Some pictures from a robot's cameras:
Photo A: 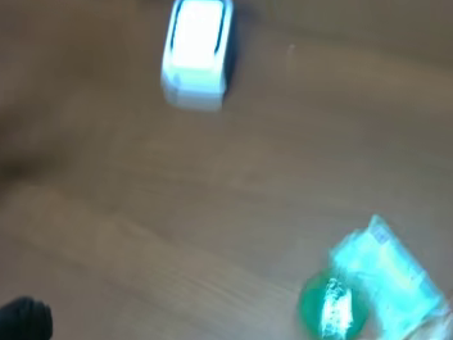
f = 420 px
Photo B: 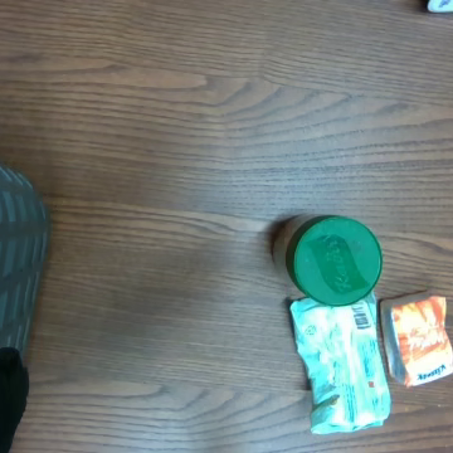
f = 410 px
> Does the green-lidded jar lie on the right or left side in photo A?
right
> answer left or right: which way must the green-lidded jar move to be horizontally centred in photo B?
left
